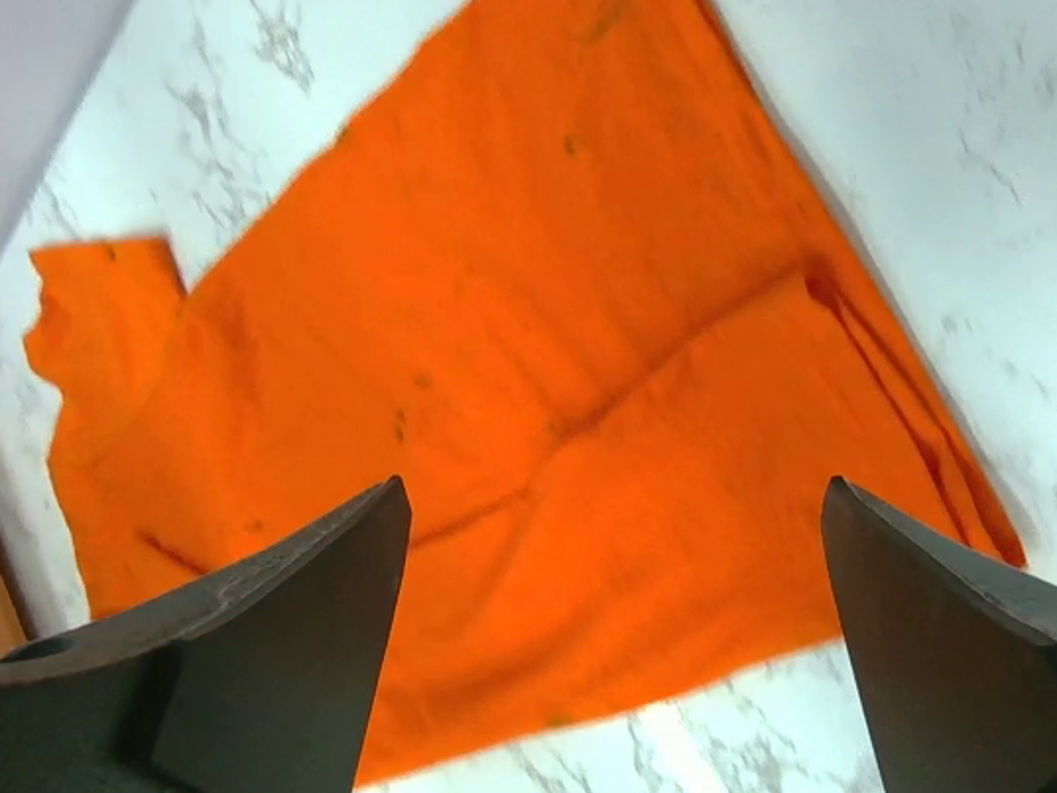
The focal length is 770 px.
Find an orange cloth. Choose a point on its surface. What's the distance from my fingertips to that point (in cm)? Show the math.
Where the fingertips would meet: pixel (612, 503), depth ≈ 14.9 cm
Orange cloth: pixel (561, 294), depth ≈ 33.2 cm
Ahead = object depth - fingertip depth = 33.2 - 14.9 = 18.3 cm
Right of the fingertips ≈ -2.4 cm
Down from the fingertips ≈ -6.4 cm
Straight-line distance = sqrt(ahead^2 + right^2 + down^2) = sqrt(18.3^2 + (-2.4)^2 + (-6.4)^2) = 19.5 cm
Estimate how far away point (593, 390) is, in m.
0.33
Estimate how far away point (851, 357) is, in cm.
27.2
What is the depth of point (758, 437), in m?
0.30
